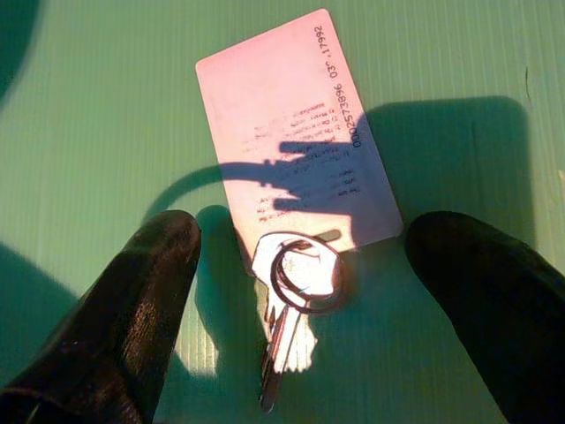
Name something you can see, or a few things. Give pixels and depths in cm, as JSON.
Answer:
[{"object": "white card", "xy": [292, 142], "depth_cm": 11.2}, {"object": "keys", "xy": [296, 265], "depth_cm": 10.7}, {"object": "key", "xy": [277, 358], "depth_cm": 10.6}]

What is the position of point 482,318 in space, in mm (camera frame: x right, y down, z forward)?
(42, 23, 74)

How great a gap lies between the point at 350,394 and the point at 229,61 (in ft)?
0.367

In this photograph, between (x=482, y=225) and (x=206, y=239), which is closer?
(x=482, y=225)

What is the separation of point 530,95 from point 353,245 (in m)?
0.064

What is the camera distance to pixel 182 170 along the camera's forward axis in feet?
0.405

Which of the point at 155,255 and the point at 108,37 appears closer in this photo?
the point at 155,255

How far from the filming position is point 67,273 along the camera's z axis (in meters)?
0.133

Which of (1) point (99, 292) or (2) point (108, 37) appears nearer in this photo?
(1) point (99, 292)

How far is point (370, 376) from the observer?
10.1 centimetres

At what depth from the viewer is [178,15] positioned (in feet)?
0.436

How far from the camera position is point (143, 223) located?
0.126m

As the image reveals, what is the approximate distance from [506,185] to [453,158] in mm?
16

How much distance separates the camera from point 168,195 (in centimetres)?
12.4

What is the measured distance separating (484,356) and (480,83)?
0.074 metres

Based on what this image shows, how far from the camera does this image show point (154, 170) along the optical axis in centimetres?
12.7

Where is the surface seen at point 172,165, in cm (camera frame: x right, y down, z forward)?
(-3.9, -1.4, 12.5)

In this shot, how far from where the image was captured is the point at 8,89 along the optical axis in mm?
155
